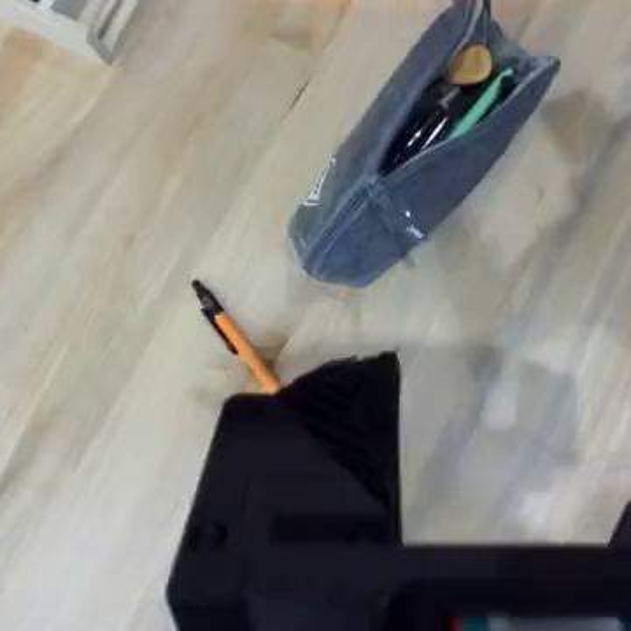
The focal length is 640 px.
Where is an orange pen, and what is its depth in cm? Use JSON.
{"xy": [214, 312], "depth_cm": 48.0}
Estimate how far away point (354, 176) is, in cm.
40.8
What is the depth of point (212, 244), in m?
0.496
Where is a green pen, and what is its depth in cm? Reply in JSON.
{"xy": [486, 95], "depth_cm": 48.6}
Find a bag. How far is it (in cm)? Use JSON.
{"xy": [368, 211], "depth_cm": 41.7}
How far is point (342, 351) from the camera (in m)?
0.490
